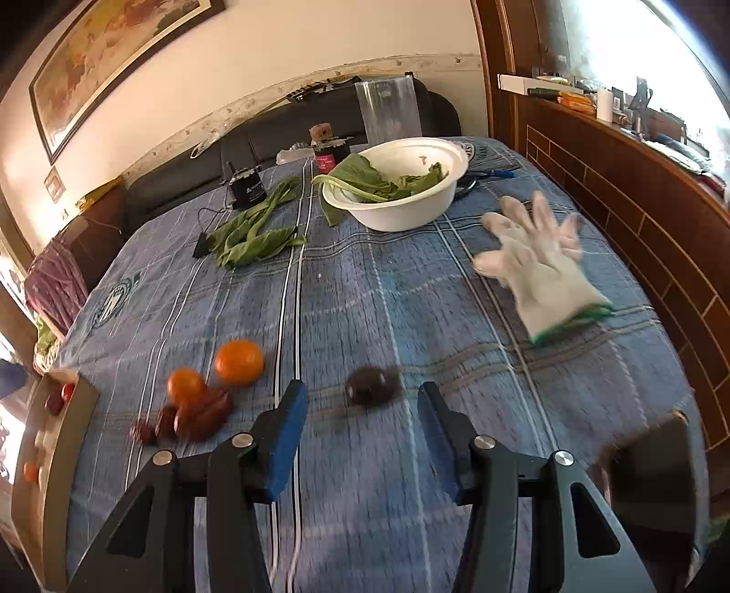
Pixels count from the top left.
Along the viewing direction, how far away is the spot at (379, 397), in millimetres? 151 millimetres
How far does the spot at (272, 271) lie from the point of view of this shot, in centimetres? 27.0 centimetres
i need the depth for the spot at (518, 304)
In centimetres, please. 17.2 centimetres
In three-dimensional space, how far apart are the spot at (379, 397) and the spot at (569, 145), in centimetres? 71.4 centimetres
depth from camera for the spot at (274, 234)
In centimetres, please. 28.9 centimetres
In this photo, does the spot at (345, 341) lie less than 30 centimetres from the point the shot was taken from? yes
